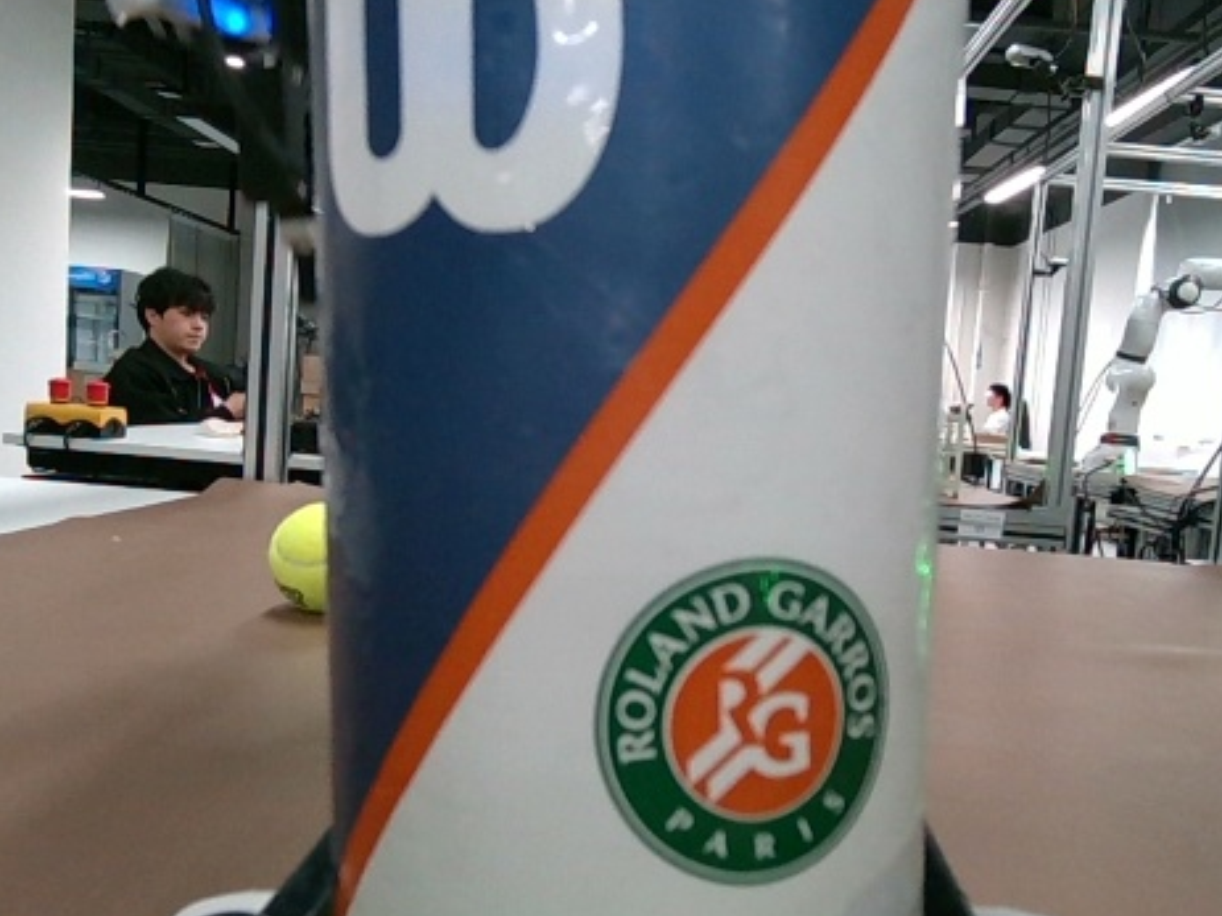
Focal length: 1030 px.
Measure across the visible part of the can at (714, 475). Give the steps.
Actual size ≈ 5.8 cm
Endpoints: (328, 475), (932, 475)
Size in the image = 932 - 328 = 604 px
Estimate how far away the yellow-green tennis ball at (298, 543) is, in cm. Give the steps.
Actual size ≈ 5.7 cm
Endpoints: (298, 510), (298, 605)
Size in the image = 605 - 510 = 95 px
Depth = focal length × actual size / size in the image = 1030 × 5.7 / 95 = 61.8 cm
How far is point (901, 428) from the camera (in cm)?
9.5
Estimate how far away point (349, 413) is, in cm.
9.6
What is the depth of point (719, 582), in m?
0.088
